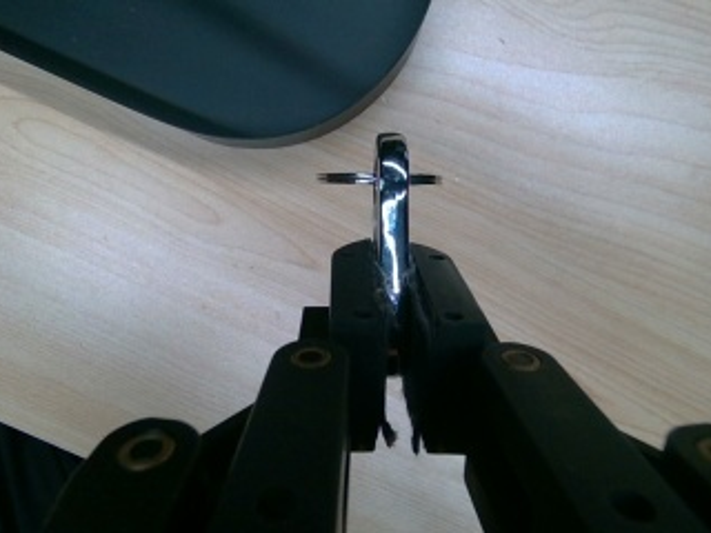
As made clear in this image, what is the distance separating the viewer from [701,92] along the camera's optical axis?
211mm

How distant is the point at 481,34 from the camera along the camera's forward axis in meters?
0.210

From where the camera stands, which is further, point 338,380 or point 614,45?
point 614,45

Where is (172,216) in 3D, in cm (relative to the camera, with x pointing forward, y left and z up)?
(22.0, 8.4, 2.3)

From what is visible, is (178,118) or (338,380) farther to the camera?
(178,118)

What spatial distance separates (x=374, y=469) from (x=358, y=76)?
18.2cm

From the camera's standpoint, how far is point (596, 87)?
21.1 centimetres

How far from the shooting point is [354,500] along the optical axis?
232 mm

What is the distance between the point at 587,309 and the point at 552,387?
0.568ft

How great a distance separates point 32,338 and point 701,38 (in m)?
0.332

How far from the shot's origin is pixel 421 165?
0.709ft

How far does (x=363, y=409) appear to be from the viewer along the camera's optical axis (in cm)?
8.1

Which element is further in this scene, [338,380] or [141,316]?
[141,316]

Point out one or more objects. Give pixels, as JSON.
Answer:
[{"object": "shiny metal key ring", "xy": [389, 209]}]

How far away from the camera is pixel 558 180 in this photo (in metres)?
0.216

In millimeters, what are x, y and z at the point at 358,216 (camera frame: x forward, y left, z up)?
(219, -1, 23)

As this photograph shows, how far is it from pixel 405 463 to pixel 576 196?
146 mm

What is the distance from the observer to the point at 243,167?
0.713 ft
